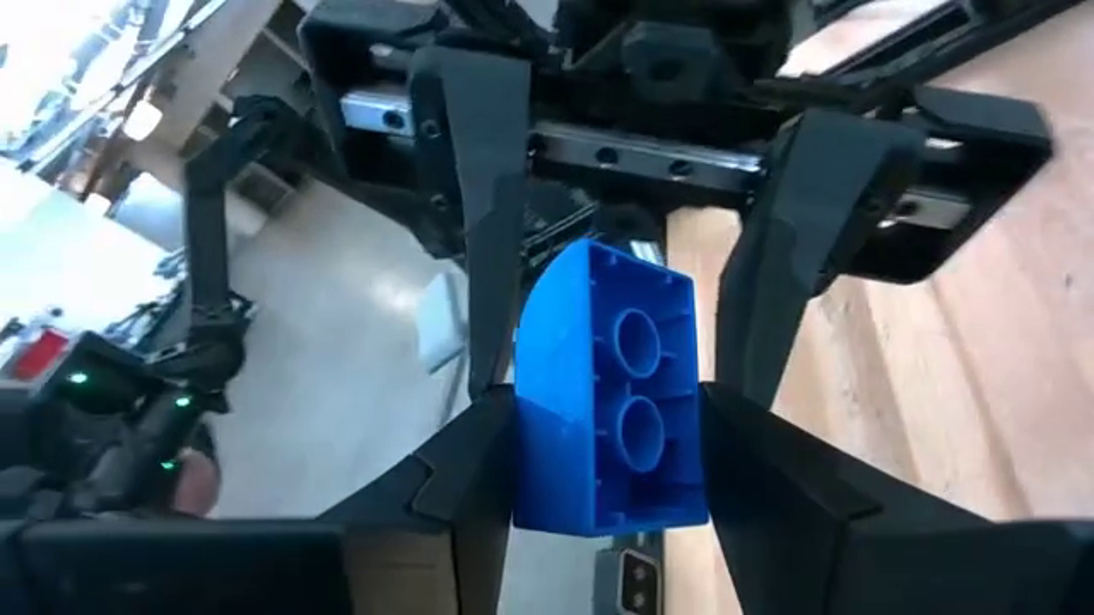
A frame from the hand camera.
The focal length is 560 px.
the brick - width (m) = 0.035
